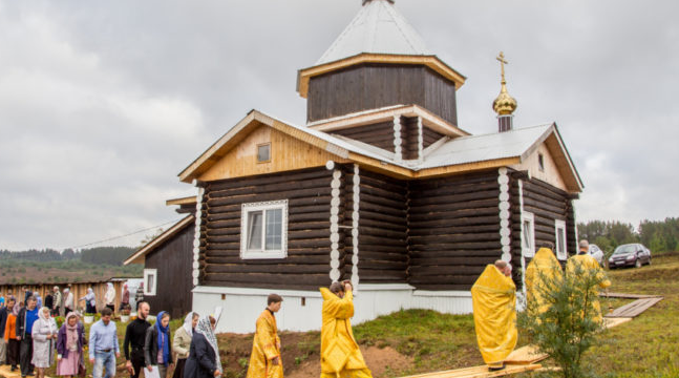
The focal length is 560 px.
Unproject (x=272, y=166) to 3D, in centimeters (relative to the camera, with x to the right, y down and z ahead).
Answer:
(-189, -64, 1575)

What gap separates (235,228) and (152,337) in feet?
24.3

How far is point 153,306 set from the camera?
2299cm

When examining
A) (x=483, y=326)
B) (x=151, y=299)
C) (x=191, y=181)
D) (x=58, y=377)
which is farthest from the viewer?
(x=151, y=299)

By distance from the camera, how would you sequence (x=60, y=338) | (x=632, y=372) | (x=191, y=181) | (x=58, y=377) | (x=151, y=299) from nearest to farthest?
(x=632, y=372)
(x=60, y=338)
(x=58, y=377)
(x=191, y=181)
(x=151, y=299)

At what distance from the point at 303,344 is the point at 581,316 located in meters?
7.55

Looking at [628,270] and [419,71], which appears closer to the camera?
[419,71]

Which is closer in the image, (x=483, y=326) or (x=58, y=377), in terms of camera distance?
(x=483, y=326)

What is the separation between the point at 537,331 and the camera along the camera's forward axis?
262 inches

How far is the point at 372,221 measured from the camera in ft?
50.0

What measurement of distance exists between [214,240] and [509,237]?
8.46 meters

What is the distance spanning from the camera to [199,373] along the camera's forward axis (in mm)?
8103

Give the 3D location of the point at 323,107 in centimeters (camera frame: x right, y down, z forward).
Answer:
(-55, -283, 1952)

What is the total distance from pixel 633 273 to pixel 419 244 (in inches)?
508

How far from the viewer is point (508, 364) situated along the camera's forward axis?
9184 mm

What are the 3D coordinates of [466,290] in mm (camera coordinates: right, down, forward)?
(3376, 2694, 15296)

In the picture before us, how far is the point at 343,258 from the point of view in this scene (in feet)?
46.2

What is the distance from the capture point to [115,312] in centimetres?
2832

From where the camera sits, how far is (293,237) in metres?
15.1

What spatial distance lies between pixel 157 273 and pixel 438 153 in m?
12.5

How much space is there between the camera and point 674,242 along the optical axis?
5620cm

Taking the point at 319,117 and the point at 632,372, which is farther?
the point at 319,117

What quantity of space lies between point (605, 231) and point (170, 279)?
6576 cm
